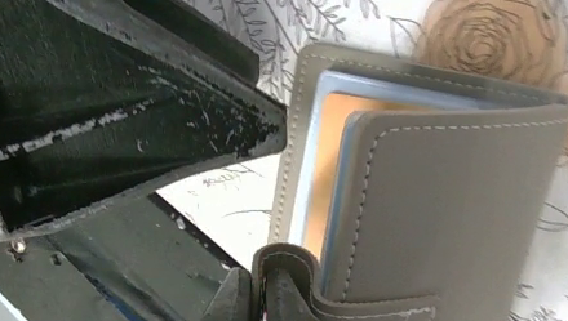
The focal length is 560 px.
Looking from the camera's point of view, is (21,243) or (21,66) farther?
(21,243)

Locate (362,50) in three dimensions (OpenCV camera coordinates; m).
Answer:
(0.024, -0.034, 0.180)

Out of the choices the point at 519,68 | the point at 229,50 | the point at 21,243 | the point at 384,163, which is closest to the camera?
the point at 384,163

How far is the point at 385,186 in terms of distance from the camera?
0.390ft

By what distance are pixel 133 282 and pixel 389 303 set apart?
155 mm

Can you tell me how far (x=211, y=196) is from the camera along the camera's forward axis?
0.722ft

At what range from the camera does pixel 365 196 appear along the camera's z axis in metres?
0.118

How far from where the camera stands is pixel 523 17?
15.7cm

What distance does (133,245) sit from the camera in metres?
0.246

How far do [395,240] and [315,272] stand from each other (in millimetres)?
20

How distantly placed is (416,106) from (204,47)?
0.224 ft

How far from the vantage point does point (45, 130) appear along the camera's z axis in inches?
5.19

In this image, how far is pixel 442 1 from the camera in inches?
6.54

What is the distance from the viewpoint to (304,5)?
18.6 centimetres

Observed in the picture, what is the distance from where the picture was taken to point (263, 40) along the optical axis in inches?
7.72

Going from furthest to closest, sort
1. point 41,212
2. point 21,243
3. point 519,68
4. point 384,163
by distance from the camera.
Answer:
point 21,243 → point 519,68 → point 41,212 → point 384,163

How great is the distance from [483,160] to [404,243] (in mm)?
26

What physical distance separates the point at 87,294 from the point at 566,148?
0.705ft

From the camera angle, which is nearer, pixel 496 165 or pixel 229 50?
pixel 496 165

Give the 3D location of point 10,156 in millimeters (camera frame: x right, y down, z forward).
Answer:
(-64, -1, 130)

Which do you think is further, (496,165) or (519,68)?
(519,68)

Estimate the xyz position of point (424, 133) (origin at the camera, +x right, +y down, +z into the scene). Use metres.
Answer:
(0.029, -0.005, 0.119)

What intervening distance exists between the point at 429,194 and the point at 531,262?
63 millimetres
